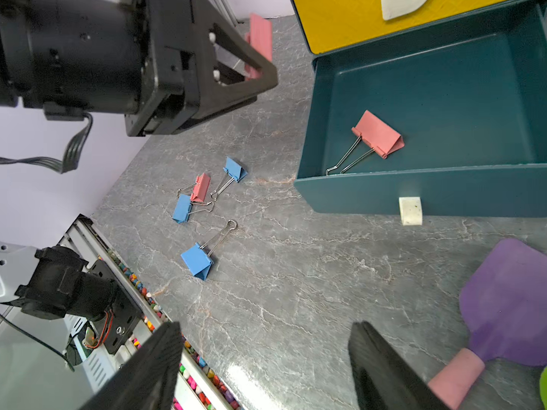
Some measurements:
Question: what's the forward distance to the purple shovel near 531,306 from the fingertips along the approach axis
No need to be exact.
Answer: The purple shovel near 531,306: 4 inches.

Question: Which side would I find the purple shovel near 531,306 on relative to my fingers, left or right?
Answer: right

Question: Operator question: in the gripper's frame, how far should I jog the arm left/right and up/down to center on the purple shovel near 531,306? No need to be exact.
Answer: You'd move 9 inches right and 3 inches down.

